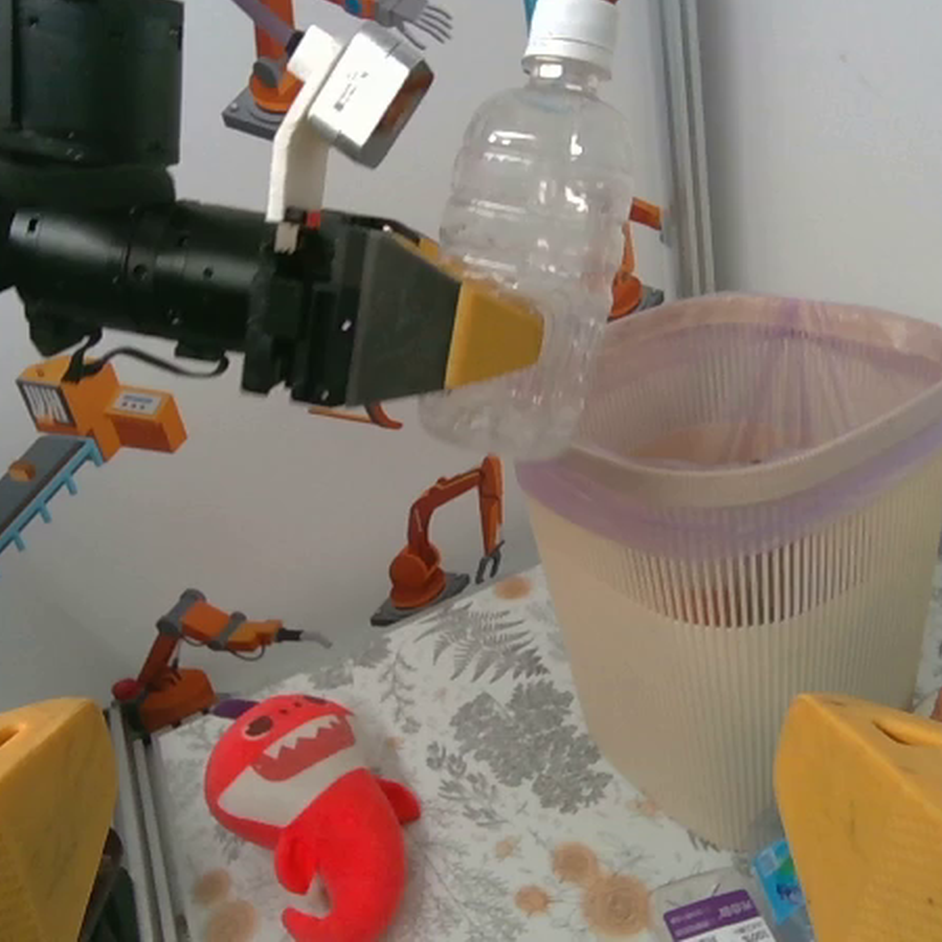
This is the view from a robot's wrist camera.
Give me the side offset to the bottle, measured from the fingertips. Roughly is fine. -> 33 mm right
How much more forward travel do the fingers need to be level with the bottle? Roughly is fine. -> about 226 mm
